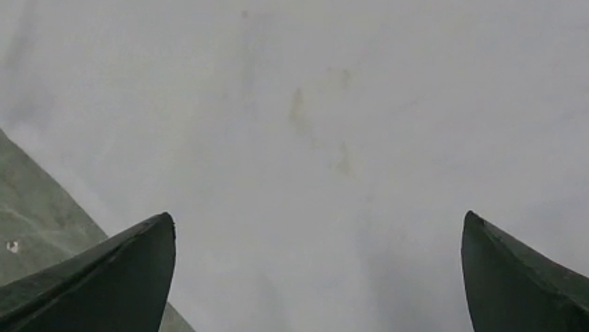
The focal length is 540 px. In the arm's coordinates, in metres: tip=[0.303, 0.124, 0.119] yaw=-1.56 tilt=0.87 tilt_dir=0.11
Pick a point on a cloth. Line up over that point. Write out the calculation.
Cloth: pixel (303, 45)
Where the gripper would land: (352, 199)
Offset right in the image ≈ -0.023 m
Offset up in the image ≈ 0.073 m
Image right, in the arm's axes = (cos(yaw), sin(yaw)) = (cos(-1.56), sin(-1.56)) = (0.011, -1.000)
Image up, in the arm's axes = (-sin(yaw), cos(yaw)) = (1.000, 0.011)
Move = offset right × image right + offset up × image up = -0.023 × (0.011, -1.000) + 0.073 × (1.000, 0.011) = (0.073, 0.024) m
Target = tip + move = (0.303, 0.124) + (0.073, 0.024) = (0.376, 0.148) m
Distance to move = √(0.073² + 0.024²) = 0.077 m
Lined up before moving (within 0.02 m)? 0.077 ≥ 0.02, so no
